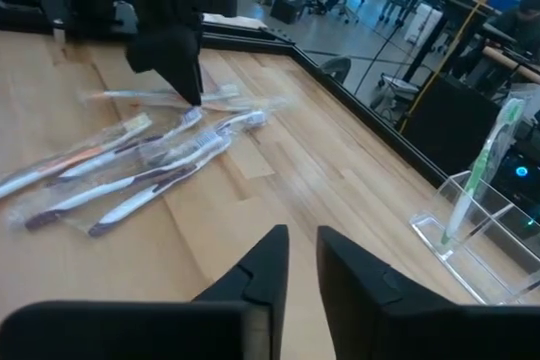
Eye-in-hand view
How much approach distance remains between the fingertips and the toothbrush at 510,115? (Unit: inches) 10.8
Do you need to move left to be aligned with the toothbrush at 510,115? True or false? false
